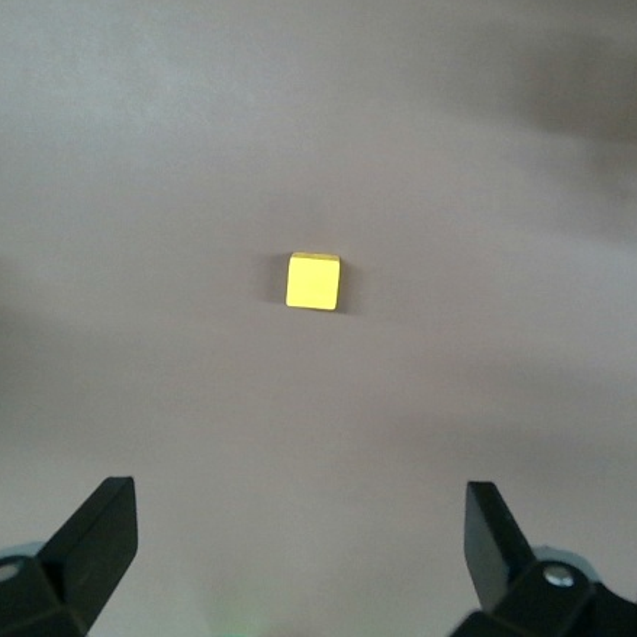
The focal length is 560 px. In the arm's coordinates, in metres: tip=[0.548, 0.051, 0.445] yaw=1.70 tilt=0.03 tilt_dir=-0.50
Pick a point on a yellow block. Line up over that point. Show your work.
Yellow block: at (312, 273)
Where the gripper would land: (335, 294)
Offset right in the picture ≈ -0.022 m
Offset up in the picture ≈ 0.022 m
Picture right, in the arm's axes = (cos(yaw), sin(yaw)) = (cos(1.70), sin(1.70)) = (-0.129, 0.992)
Picture up, in the arm's axes = (-sin(yaw), cos(yaw)) = (-0.992, -0.129)
Move = offset right × picture right + offset up × picture up = -0.022 × (-0.129, 0.992) + 0.022 × (-0.992, -0.129) = (-0.019, -0.025) m
New position = tip + move = (0.548, 0.051) + (-0.019, -0.025) = (0.529, 0.026) m
Distance to move = √((-0.019)² + (-0.025)²) = 0.031 m
Lined up to begin with (within 0.02 m)? 0.031 ≥ 0.02, so no
